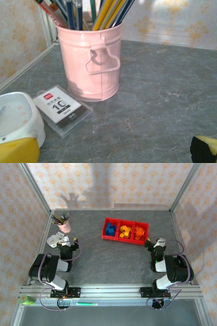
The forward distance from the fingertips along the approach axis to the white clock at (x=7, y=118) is 3.0 inches.
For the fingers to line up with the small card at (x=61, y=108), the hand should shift 2.9 inches to the left.
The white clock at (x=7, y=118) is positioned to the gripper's left.
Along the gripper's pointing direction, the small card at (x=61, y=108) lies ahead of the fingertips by 4.7 inches.
